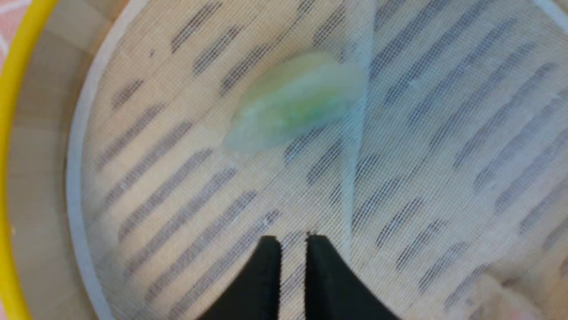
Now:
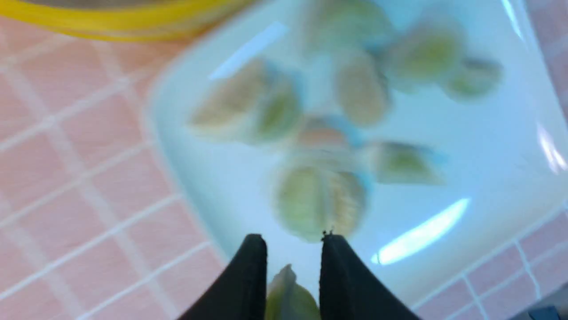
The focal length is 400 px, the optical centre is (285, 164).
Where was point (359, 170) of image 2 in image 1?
out of view
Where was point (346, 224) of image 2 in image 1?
out of view
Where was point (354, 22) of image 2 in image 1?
out of view
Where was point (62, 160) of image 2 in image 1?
out of view
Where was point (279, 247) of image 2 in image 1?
out of view
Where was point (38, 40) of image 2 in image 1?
out of view
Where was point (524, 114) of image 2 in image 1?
out of view
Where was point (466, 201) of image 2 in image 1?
out of view
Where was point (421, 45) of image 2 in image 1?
out of view
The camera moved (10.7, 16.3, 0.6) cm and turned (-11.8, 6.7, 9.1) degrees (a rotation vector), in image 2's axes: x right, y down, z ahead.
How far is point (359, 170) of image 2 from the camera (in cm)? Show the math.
In image 1: out of view, so can't triangulate
Depth ≈ 25.5 cm
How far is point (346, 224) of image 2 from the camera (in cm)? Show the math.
In image 1: out of view, so can't triangulate
Depth ≈ 26.2 cm
